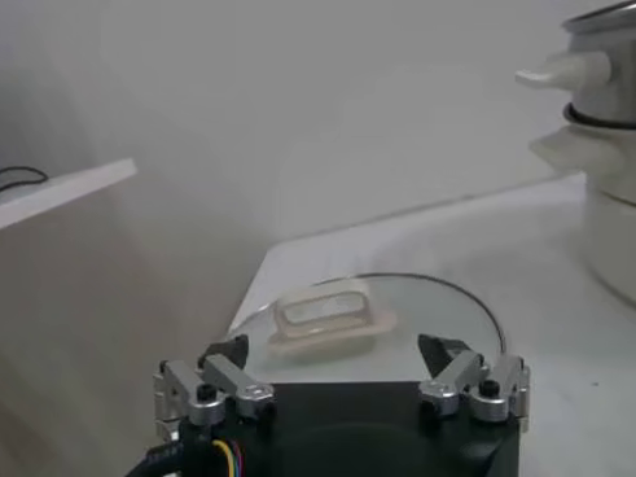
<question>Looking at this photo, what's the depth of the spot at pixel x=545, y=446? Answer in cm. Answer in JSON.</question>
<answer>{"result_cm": 25.4}</answer>
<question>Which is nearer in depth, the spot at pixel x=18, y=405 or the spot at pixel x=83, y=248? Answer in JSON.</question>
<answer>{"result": "spot at pixel x=83, y=248"}</answer>
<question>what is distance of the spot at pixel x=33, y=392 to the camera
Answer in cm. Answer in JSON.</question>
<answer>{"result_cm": 87.5}</answer>
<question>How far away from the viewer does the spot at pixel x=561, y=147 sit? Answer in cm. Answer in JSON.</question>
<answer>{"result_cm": 33.3}</answer>
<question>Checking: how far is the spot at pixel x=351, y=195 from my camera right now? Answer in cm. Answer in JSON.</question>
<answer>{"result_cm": 67.7}</answer>
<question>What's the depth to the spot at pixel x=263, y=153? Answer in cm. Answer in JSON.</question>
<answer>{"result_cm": 66.3}</answer>
